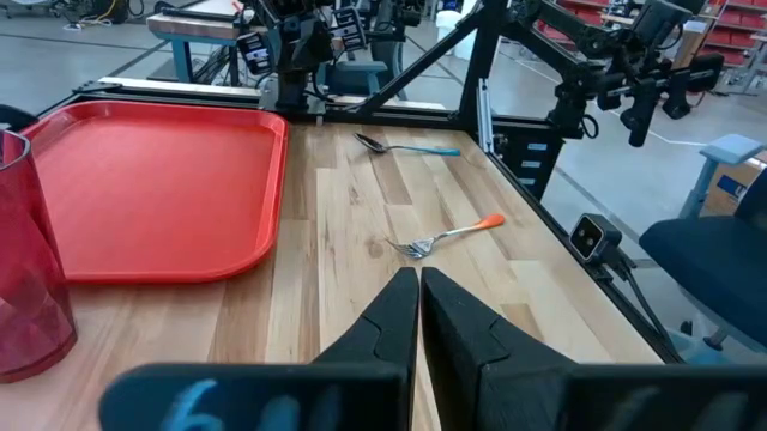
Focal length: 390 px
Input: Report fingertip-to-cup range. (in m)
Output: 0.307m
